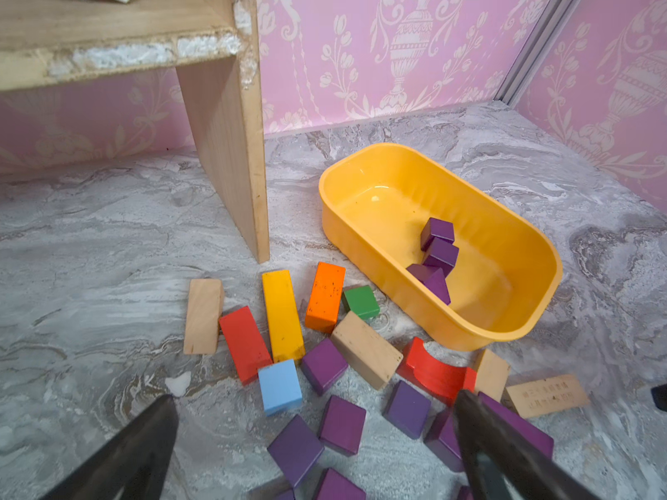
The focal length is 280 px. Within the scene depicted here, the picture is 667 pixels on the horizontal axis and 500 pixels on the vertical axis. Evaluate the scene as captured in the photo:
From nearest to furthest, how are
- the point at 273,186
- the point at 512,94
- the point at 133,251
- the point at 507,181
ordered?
the point at 133,251 < the point at 273,186 < the point at 507,181 < the point at 512,94

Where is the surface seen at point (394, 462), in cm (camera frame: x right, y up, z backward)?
(4.8, -16.0, -23.2)

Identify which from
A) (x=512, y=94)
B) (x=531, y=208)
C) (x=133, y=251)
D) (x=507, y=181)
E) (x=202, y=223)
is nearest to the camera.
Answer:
(x=133, y=251)

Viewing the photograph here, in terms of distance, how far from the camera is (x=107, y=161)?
1.268 feet

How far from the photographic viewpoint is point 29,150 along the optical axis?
35.2 centimetres

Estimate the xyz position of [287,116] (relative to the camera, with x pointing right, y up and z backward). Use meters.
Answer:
(-0.083, 0.221, -0.489)

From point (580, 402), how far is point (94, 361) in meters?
0.433

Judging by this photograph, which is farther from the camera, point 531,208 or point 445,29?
point 445,29

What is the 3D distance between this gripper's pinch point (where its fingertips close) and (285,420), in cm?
16.7

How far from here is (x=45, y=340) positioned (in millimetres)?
238

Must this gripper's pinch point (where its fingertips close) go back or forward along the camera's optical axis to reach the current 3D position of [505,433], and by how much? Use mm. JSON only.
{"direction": "back", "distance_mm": 20}

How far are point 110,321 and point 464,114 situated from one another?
0.675 m

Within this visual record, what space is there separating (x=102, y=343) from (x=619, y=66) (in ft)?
2.866

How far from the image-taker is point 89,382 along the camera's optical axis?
226 mm

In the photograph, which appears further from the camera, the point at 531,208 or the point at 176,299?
the point at 531,208

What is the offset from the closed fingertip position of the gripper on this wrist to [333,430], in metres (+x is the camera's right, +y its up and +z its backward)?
(0.005, -0.077, -0.116)

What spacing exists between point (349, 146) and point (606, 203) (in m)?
0.422

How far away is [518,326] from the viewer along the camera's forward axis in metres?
0.246

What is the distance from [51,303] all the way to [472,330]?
388mm

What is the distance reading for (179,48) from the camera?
0.140 m

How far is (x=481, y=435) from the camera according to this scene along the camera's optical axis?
0.083 meters

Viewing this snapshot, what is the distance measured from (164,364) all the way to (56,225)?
22.1 cm

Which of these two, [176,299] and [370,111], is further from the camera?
[370,111]

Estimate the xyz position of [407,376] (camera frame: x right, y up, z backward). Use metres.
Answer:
(0.067, -0.109, -0.265)

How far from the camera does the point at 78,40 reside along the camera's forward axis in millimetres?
119

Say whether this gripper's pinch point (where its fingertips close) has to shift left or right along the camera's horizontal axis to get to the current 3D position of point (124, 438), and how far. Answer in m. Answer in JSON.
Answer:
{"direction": "left", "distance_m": 0.048}

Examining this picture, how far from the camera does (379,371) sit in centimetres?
24.2
